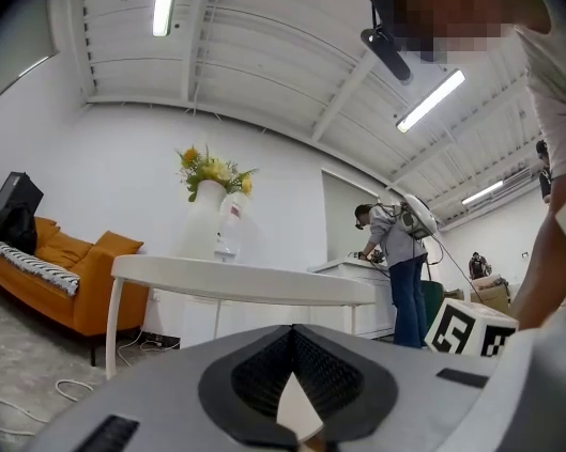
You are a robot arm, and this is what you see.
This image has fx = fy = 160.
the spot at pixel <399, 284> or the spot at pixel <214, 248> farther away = The spot at pixel <399, 284>
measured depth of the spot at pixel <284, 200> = 1.90 metres
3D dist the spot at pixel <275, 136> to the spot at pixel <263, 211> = 1.43 metres
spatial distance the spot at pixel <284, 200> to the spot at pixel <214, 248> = 1.58 metres
